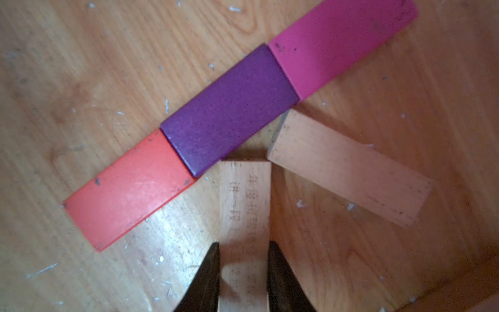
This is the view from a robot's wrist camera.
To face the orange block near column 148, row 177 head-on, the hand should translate 4.6 cm left and 4.1 cm up.
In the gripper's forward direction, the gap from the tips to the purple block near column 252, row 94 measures 1.8 cm.
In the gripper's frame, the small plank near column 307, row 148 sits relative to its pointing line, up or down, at 5.3 cm up.
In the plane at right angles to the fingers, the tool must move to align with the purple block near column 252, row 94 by 0.3 cm right and 7.4 cm up.
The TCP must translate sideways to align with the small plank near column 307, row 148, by 2.9 cm right.
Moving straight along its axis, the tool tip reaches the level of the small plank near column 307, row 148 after 1.1 cm.
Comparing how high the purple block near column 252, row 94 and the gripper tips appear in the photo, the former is higher.
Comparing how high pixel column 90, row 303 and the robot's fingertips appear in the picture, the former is lower.
